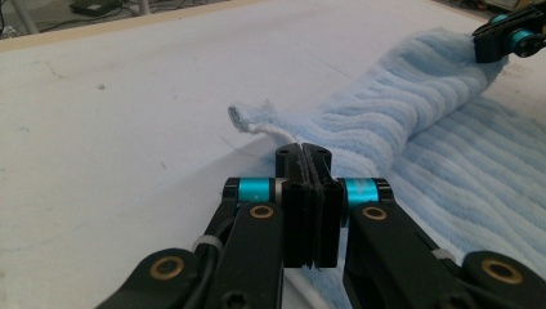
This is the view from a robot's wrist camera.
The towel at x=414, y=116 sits 201 mm from the camera.
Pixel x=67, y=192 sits 150 mm from the camera.
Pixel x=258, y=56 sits 278 mm from the camera.
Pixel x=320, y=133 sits 188 mm from the camera.
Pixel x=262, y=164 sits 179 mm from the camera.
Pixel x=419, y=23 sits 398 mm from the camera.
